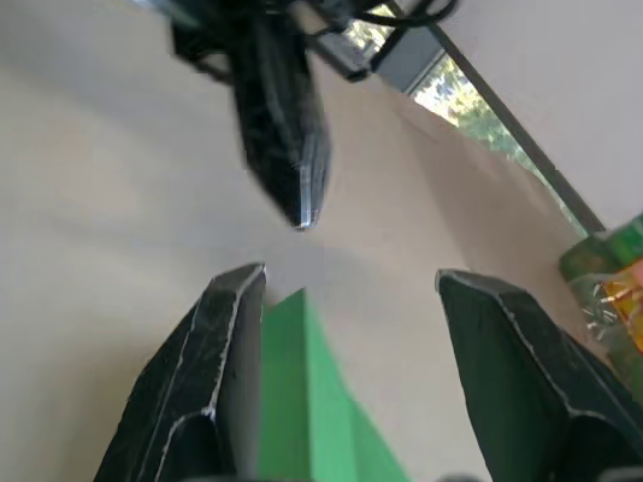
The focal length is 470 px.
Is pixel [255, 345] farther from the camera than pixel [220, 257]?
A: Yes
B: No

B

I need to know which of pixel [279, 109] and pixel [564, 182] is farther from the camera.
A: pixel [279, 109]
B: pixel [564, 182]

B

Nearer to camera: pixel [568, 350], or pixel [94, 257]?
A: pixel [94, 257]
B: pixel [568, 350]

B

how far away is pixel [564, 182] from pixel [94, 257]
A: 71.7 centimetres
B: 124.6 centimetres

A

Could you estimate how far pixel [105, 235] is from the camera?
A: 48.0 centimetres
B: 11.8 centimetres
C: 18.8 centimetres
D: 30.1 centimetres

C

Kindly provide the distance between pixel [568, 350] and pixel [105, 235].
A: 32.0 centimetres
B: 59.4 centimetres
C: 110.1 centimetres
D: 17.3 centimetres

D

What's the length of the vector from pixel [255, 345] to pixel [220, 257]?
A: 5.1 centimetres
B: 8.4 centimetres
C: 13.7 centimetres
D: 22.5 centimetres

C

